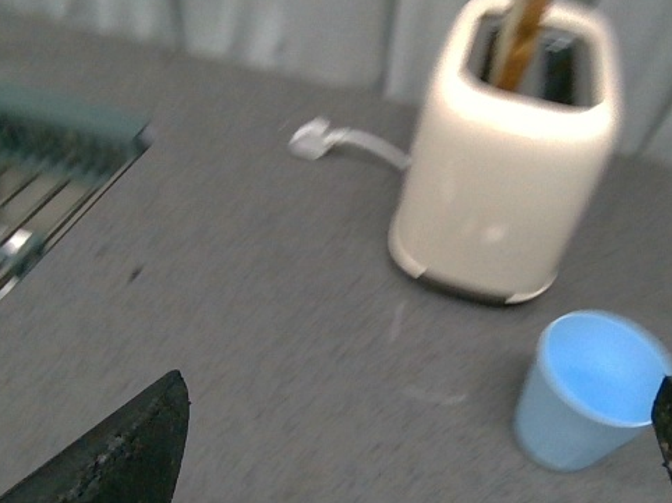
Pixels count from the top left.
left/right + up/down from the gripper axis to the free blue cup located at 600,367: Right: 14.2 cm / down: 15.6 cm.
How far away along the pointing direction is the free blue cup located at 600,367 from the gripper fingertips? 20.8 cm.
